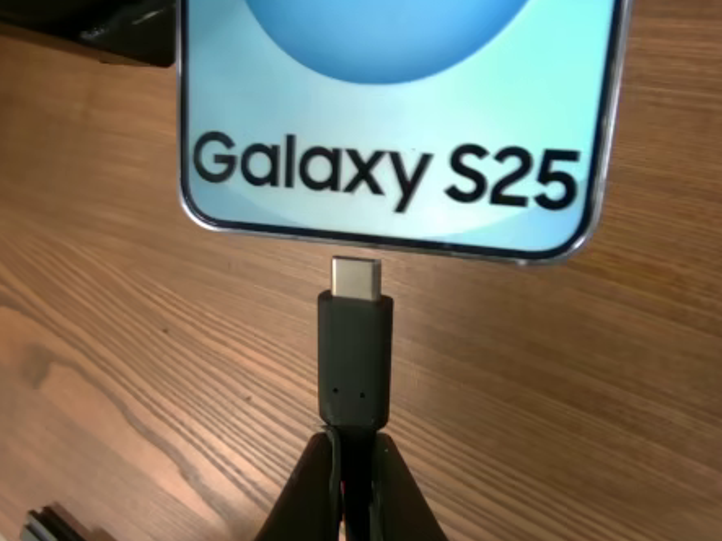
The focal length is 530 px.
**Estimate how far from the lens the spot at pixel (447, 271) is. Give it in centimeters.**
Around 34.8 centimeters.

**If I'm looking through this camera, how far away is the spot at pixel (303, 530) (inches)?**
2.4 inches or so.

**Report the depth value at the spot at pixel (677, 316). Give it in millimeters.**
Looks like 287 millimeters.

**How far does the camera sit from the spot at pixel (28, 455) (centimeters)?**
The camera is 50.2 centimeters from the spot at pixel (28, 455).

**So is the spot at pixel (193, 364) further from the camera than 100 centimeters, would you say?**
No.

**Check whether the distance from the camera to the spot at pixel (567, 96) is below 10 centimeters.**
Yes.

